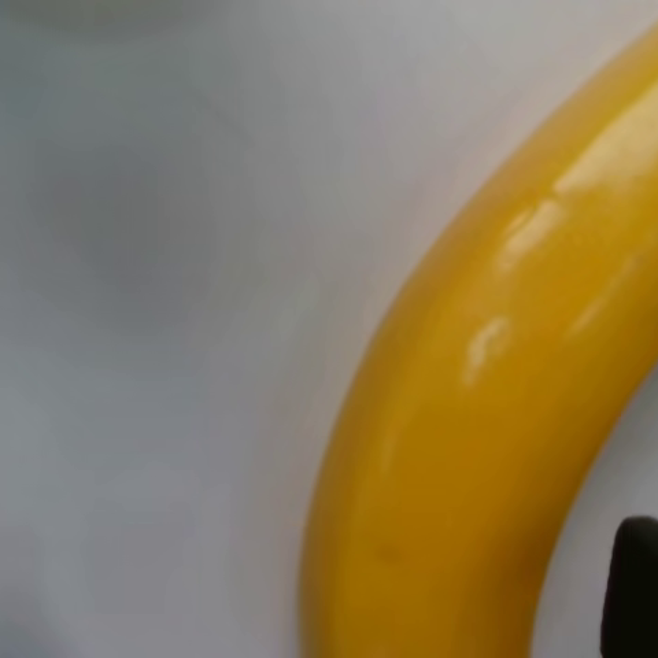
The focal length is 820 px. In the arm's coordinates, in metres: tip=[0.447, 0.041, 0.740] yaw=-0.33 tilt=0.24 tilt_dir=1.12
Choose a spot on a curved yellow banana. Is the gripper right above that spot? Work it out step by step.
Curved yellow banana: at (476, 413)
Going straight down, the gripper lands at: (289, 485)
Gap right in the image ≈ 0.024 m
Gap up in the image ≈ 0.021 m
Image right, in the arm's axes = (cos(yaw), sin(yaw)) = (cos(-0.33), sin(-0.33)) = (0.946, -0.324)
Image up, in the arm's axes = (-sin(yaw), cos(yaw)) = (0.324, 0.946)
Move = gap right × image right + gap up × image up = 0.024 × (0.946, -0.324) + 0.021 × (0.324, 0.946) = (0.030, 0.012) m
Goal = tip + move = (0.447, 0.041) + (0.030, 0.012) = (0.477, 0.053) m
Distance to move = √(0.030² + 0.012²) = 0.032 m
Lined up (within 0.02 m)? 0.032 ≥ 0.02, so no
